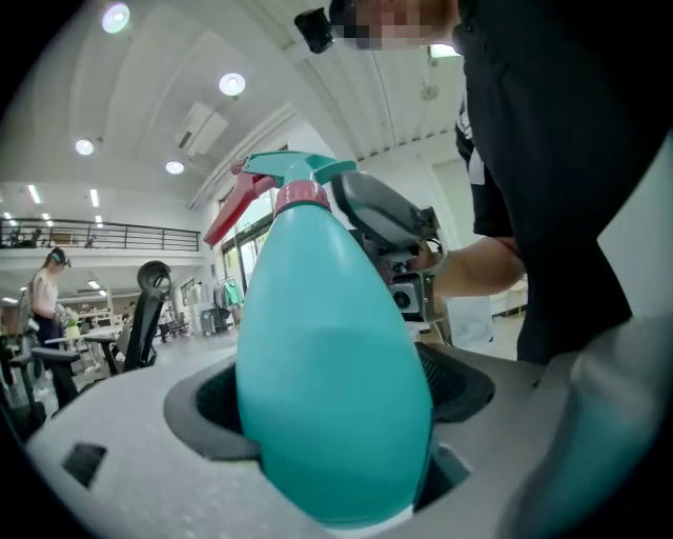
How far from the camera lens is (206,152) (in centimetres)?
328.7

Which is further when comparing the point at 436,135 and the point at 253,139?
the point at 253,139

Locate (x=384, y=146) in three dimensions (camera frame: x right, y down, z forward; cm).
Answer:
(77.1, -198.4, 216.1)

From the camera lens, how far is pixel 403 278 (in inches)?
6.05

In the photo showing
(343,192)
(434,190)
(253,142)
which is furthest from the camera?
(253,142)

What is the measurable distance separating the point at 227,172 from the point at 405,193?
16.796 feet

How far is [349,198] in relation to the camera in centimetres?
7.1

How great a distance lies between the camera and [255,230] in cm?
408.7

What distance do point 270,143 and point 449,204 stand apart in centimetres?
450.7

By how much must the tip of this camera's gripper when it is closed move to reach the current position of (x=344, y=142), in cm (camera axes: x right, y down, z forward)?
(8.8, -171.0, 165.7)

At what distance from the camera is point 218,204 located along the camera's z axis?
16.021 feet

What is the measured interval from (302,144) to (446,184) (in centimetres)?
299.4

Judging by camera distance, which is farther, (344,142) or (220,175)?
(220,175)

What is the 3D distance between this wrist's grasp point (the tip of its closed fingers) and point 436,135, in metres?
3.428

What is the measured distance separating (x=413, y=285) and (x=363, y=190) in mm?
104

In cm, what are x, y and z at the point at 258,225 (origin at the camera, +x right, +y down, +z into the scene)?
(-214.7, -115.7, 397.9)

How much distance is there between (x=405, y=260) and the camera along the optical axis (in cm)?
15.7

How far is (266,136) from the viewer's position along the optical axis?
3.248 m

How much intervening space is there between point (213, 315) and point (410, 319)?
253.49 inches

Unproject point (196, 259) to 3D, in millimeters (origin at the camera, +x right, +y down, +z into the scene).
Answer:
(-5101, -317, 4623)

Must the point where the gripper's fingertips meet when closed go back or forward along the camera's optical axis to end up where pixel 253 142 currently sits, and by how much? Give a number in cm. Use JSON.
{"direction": "forward", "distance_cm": 318.5}

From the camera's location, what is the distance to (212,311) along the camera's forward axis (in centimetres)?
461.7

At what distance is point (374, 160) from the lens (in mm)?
2315

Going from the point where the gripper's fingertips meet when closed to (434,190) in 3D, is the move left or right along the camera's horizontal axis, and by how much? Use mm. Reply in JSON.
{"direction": "right", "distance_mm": 1523}

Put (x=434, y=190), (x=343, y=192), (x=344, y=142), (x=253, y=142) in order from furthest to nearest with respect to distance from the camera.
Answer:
(x=253, y=142) → (x=434, y=190) → (x=344, y=142) → (x=343, y=192)

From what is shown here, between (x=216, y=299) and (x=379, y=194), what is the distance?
629.4 cm

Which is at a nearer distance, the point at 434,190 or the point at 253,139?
the point at 434,190
